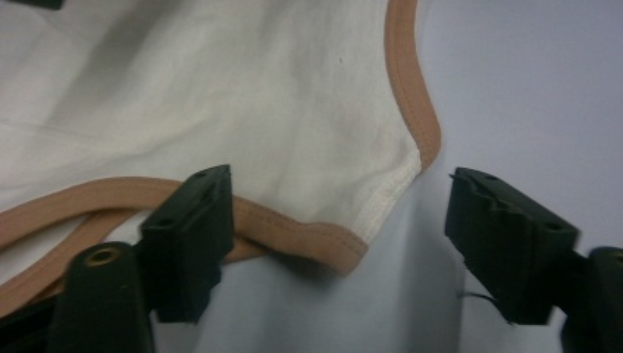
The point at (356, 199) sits 115 millimetres from the camera.
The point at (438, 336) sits 95 millimetres from the camera.
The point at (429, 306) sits 98 millimetres from the camera.
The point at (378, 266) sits 104 millimetres from the camera.
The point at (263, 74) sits 143 millimetres from the camera.
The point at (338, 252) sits 102 millimetres from the camera.
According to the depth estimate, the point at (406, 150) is 121 millimetres from the camera.
